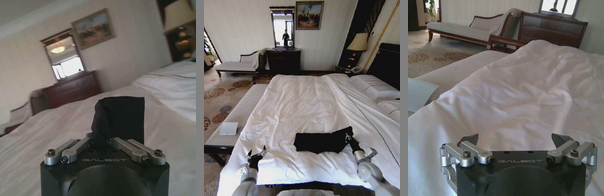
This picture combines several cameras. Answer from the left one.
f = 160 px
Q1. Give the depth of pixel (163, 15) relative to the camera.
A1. approximately 3.072 meters

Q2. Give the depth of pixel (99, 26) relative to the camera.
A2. approximately 3.354 meters

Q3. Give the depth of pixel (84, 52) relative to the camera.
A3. approximately 3.484 meters

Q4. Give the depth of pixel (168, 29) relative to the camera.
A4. approximately 2.094 meters

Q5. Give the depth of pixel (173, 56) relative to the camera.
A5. approximately 3.261 meters

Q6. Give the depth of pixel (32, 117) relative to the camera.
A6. approximately 1.514 meters

